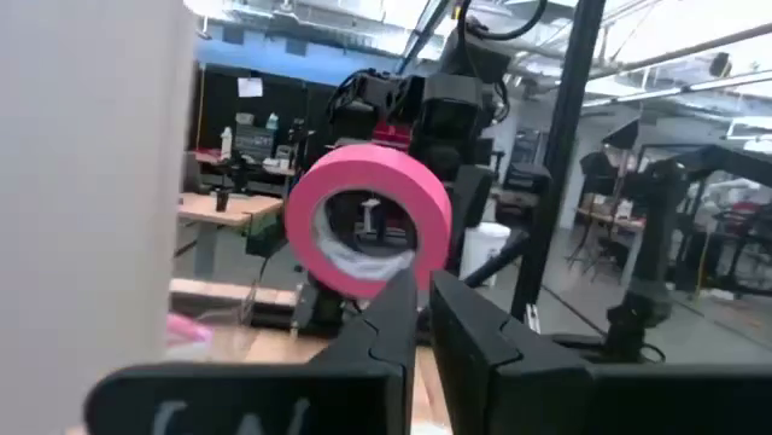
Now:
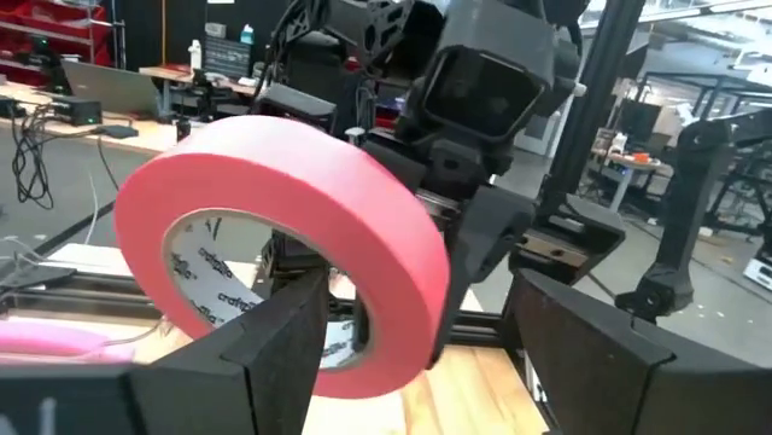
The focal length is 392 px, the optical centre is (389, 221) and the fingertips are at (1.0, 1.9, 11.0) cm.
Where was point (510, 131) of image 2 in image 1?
[471, 137]
